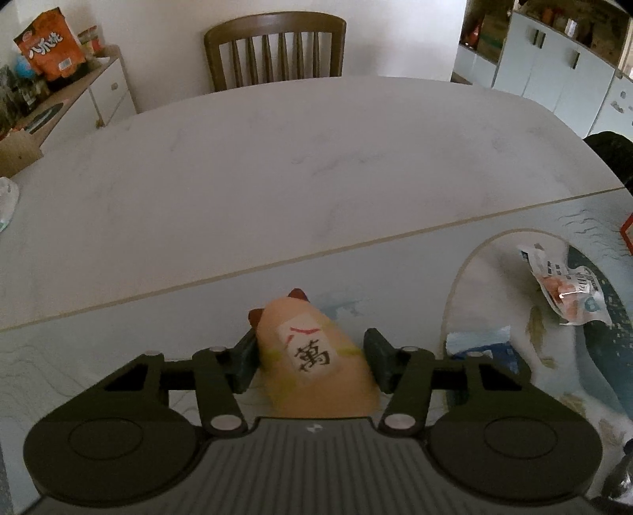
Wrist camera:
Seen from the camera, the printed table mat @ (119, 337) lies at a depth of 16 centimeters.
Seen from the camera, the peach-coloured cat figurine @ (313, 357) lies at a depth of 11 centimeters.
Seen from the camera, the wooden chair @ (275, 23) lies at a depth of 70 centimeters.
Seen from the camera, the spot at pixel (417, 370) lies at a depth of 8 centimeters.
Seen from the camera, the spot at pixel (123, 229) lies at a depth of 22 centimeters.
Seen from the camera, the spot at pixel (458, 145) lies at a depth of 29 centimeters.
